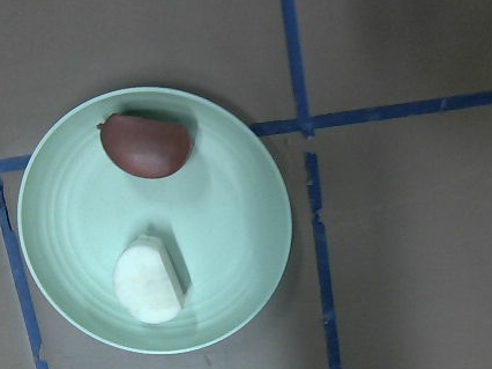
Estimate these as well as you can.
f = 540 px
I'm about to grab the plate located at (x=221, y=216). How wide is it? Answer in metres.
0.197
